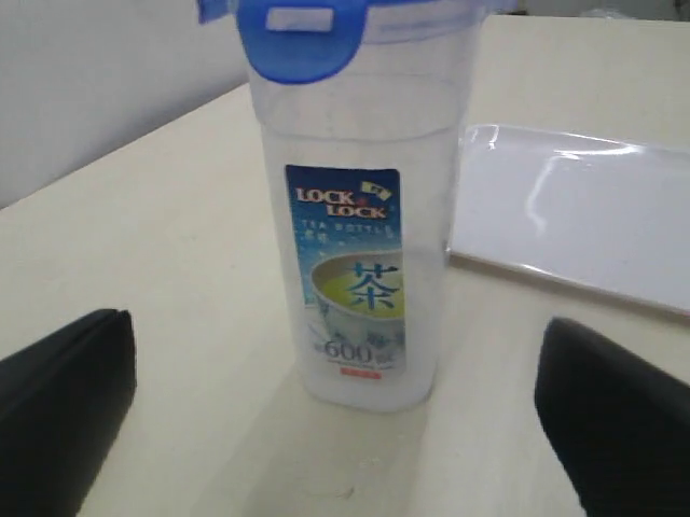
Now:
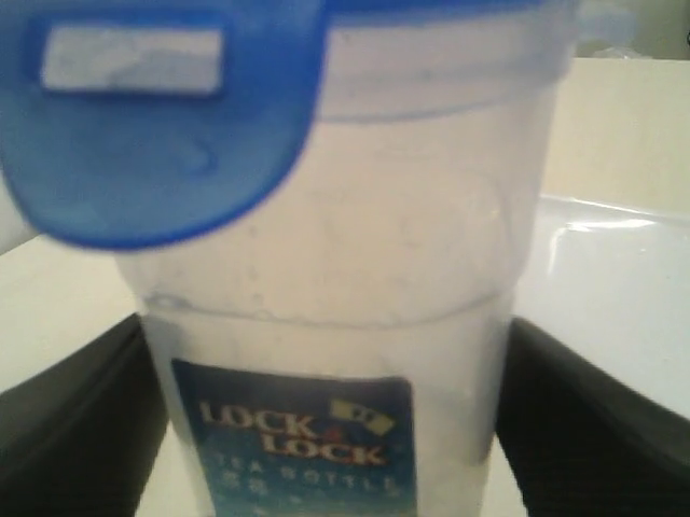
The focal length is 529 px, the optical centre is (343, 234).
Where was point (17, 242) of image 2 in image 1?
[73, 171]
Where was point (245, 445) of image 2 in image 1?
[317, 214]
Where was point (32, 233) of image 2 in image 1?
[84, 164]
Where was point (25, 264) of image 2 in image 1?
[84, 187]
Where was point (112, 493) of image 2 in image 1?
on the gripper
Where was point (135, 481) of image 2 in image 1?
on the gripper
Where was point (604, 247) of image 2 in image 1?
[544, 172]
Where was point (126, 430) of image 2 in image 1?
on the gripper
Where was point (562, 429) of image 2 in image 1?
on the gripper
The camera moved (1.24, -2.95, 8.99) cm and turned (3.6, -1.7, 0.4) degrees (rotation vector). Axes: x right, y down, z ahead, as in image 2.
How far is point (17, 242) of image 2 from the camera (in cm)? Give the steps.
In image 1: (73, 171)
Lens distortion: small
With the camera's turn undone = (73, 171) rotated by (-3.6, 1.7, -0.4) degrees = (94, 207)
Parallax in x = 94 - 17 = 77 px
Pixels from centre = 94 - 343 = -249 px
Depth = (focal length · move right - pixels from centre · move ahead) / parallax = (529 · 1.24 - (-249) · 8.99) / 77 = (655.96 - (-2238.51)) / 77 = 2894.47 / 77 = 37.6 cm
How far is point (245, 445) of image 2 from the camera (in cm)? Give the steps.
In image 1: (317, 214)
Lens distortion: small
With the camera's turn undone = (317, 214) rotated by (-3.6, 1.7, -0.4) degrees = (333, 247)
Parallax in y = 247 - 445 = -198 px
Pixels from centre = 247 - 234 = 13 px
Depth = (focal length · move down - pixels from centre · move ahead) / parallax = (529 · (-2.95) - 13 · 8.99) / (-198) = (-1560.55 - 116.87) / (-198) = -1677.42 / (-198) = 8.5 cm
